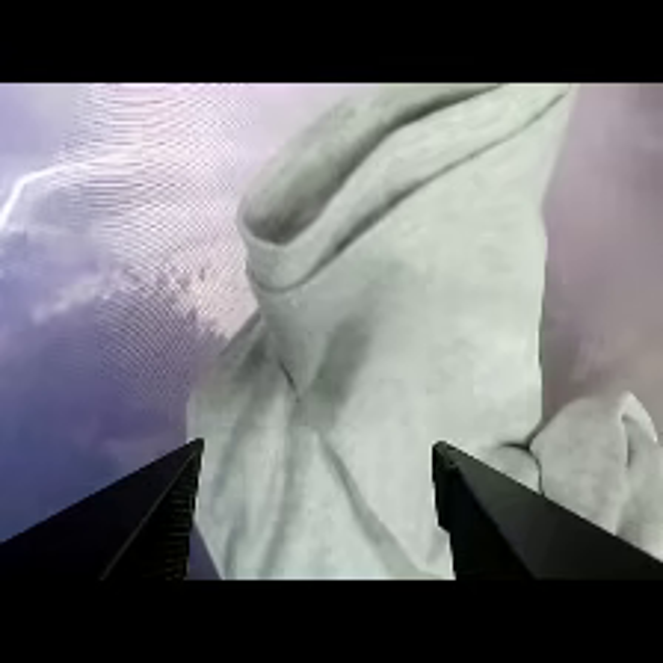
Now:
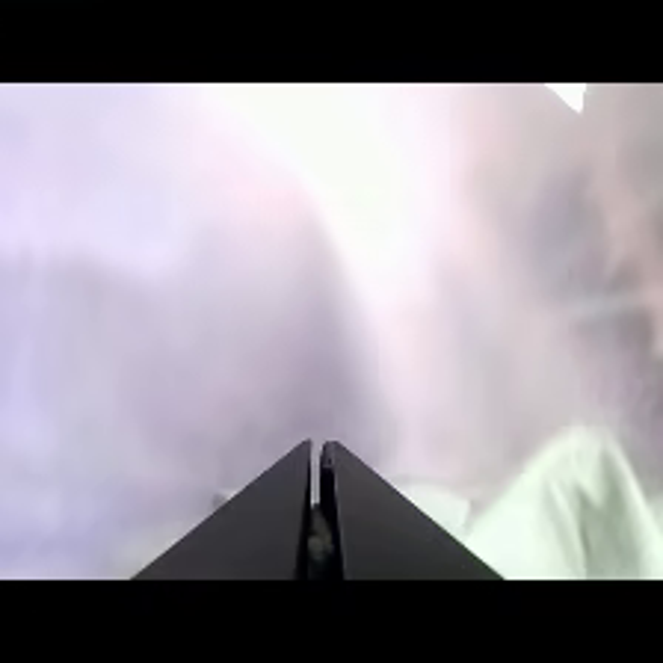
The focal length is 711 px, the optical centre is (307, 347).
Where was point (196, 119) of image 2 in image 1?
out of view
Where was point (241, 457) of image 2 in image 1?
out of view
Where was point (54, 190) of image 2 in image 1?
out of view
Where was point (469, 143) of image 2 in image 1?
out of view
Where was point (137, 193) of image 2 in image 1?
out of view
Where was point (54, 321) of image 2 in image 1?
out of view
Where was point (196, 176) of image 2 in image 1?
out of view
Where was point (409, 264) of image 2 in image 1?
out of view
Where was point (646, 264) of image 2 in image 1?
out of view
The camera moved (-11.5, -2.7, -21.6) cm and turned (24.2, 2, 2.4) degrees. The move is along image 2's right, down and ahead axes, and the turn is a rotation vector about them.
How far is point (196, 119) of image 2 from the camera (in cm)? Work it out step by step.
Match in image 1: out of view, so can't triangulate
Estimated depth ≈ 35.1 cm
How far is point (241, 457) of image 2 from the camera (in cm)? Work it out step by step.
Match in image 1: out of view, so can't triangulate
Estimated depth ≈ 37.4 cm
